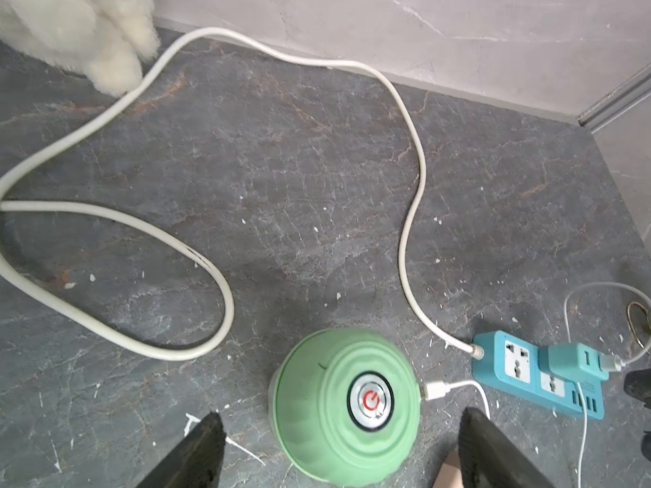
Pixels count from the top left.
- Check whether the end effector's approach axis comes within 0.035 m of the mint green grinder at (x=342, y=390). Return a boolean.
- False
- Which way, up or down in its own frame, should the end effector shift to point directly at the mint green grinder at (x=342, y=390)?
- Down.
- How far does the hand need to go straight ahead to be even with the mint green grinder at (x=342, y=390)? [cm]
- Approximately 6.2 cm.
